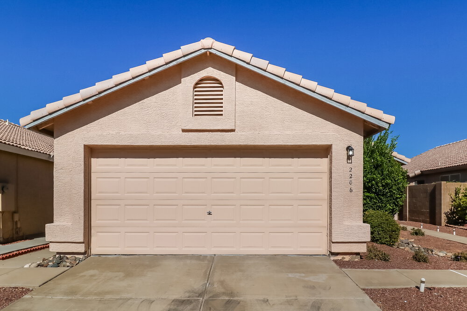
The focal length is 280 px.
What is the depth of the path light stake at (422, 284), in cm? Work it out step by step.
Opposite edges: (423, 277), (421, 292)
Actual span ≈ 24.5 cm
Apparent span = √((423 - 421)² + (292 - 277)²) = 15 px
Depth = focal length × actual span / apparent span = 280 × 24.5 / 15 = 457.3 cm
